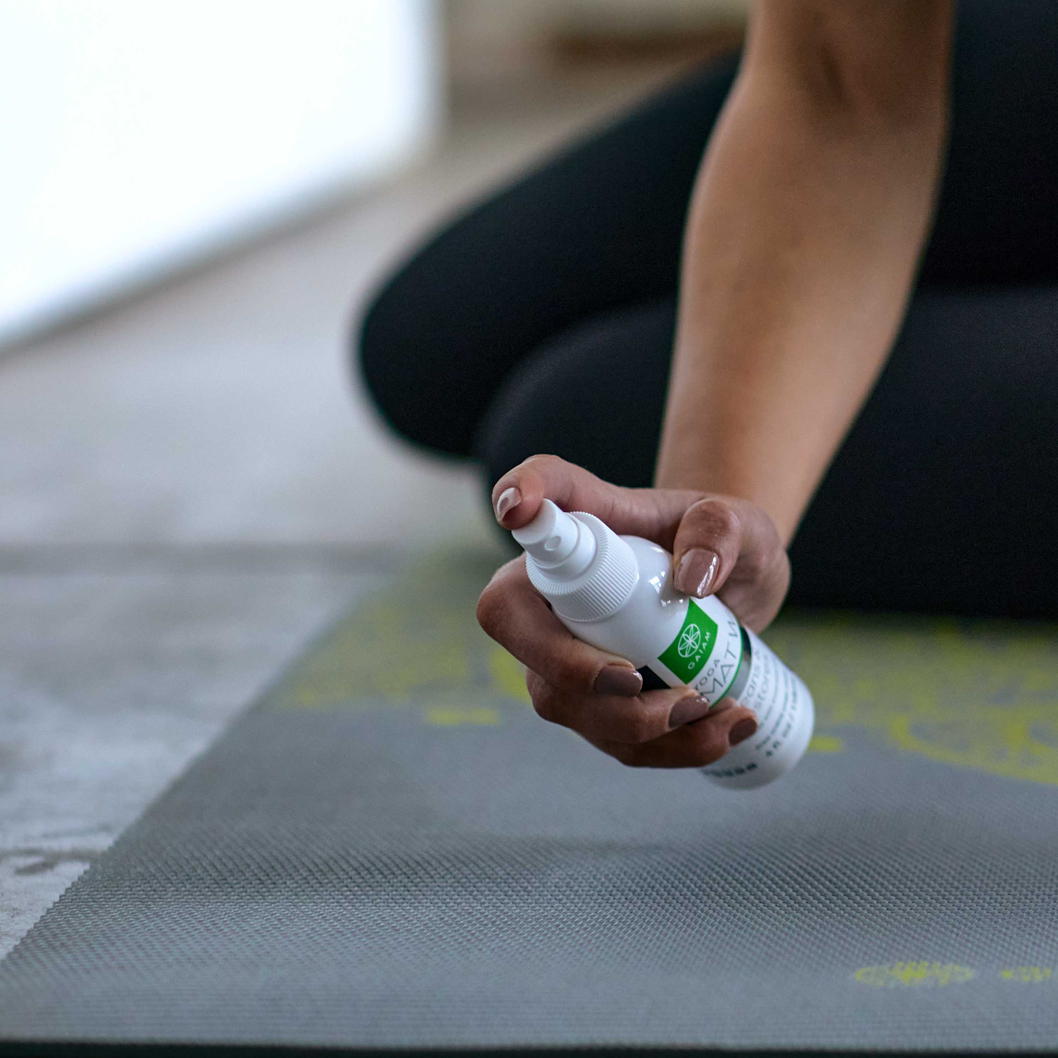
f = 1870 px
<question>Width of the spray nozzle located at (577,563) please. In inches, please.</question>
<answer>1.2</answer>
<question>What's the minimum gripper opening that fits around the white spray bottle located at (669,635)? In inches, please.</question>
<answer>1.3</answer>
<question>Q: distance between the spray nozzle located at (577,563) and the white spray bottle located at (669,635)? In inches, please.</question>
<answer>1.7</answer>
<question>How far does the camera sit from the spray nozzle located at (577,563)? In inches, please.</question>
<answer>24.3</answer>
